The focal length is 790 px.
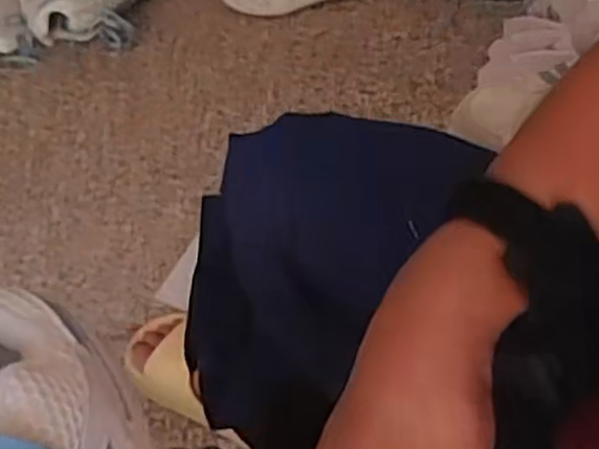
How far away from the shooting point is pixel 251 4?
117.0 centimetres

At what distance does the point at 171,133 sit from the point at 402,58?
13.38 inches

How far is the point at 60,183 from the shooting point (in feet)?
3.610

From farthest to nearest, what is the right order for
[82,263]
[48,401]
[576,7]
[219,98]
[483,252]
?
[219,98] → [82,263] → [576,7] → [483,252] → [48,401]

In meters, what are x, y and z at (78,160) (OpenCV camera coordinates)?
(-0.306, -0.090, 1.114)

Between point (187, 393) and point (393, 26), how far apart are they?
23.17 inches

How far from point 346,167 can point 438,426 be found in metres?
0.232

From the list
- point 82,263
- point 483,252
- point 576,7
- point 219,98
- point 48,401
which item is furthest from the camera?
point 219,98

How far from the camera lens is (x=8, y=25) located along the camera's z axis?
1.189 metres

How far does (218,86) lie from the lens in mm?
1143

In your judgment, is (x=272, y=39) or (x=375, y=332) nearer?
(x=375, y=332)

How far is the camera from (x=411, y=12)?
1122mm

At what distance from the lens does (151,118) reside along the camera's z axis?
44.02 inches

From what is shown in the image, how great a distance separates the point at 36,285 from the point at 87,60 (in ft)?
1.239

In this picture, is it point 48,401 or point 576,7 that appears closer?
point 48,401

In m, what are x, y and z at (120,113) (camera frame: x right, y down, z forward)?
(-0.252, -0.159, 1.134)

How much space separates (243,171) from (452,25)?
0.668m

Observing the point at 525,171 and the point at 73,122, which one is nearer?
the point at 525,171

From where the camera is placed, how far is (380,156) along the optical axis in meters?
0.488

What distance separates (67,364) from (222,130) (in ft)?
2.891

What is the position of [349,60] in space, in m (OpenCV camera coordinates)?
(0.072, -0.236, 1.115)

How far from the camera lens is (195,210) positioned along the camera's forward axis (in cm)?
102.6

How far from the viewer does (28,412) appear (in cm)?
20.9
